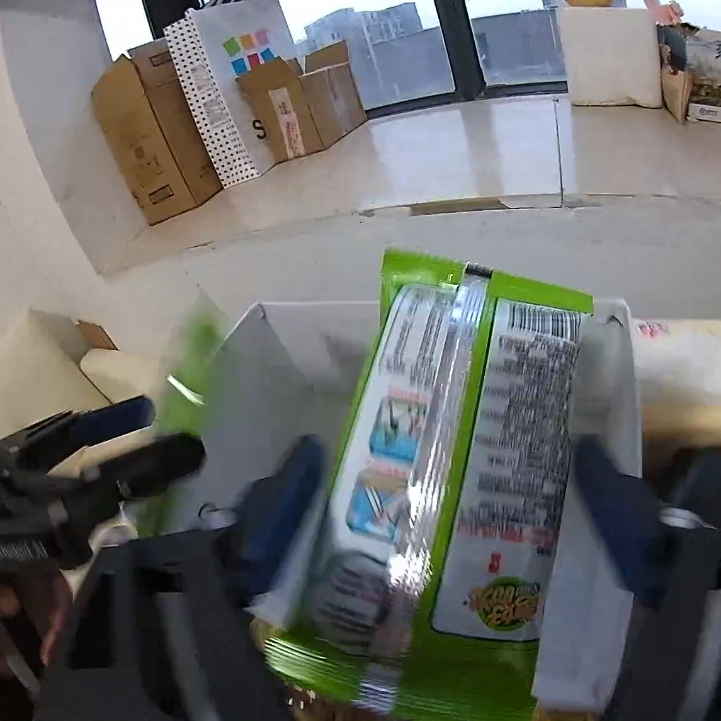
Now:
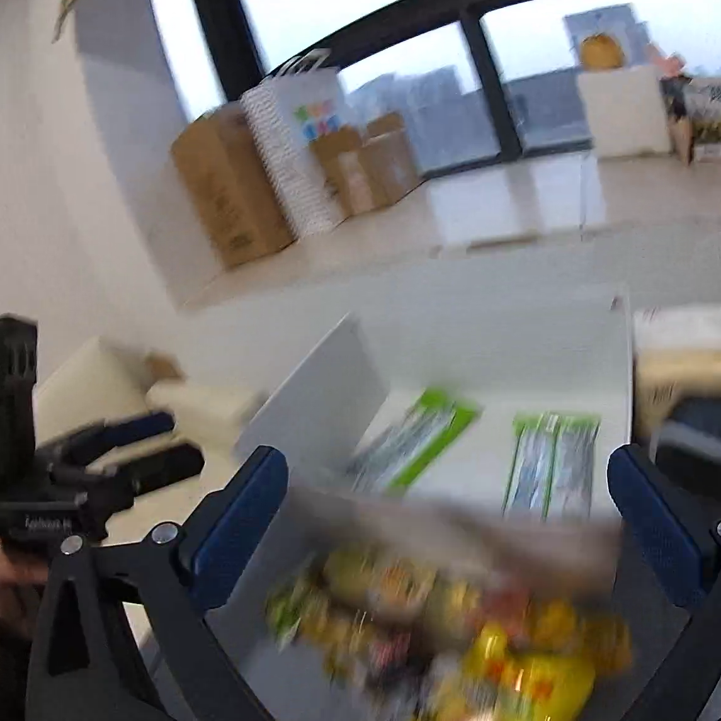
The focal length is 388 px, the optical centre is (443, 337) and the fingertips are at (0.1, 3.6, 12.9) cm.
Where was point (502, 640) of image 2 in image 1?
out of view
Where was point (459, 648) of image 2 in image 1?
out of view
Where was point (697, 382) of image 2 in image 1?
[704, 431]
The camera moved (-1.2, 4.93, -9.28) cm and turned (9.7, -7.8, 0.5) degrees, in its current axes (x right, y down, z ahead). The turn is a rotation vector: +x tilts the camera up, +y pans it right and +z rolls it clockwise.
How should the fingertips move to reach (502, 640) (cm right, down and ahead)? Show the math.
Match in image 1: out of view, so can't triangulate
Estimated depth: about 18.4 cm
Right of the camera: about 3.6 cm
Down from the camera: about 18.7 cm
From the fingertips = (right, down, depth) - fingertips = (3.6, 18.7, 18.4) - (0.1, 3.6, 12.9) = (3.5, 15.1, 5.5) cm
Between the fingers? no
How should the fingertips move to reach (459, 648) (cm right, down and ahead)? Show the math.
Match in image 1: out of view, so can't triangulate
Estimated depth: about 19.0 cm
Right of the camera: about 1.1 cm
Down from the camera: about 19.9 cm
From the fingertips = (right, down, depth) - fingertips = (1.1, 19.9, 19.0) - (0.1, 3.6, 12.9) = (1.0, 16.3, 6.1) cm
Between the fingers? no
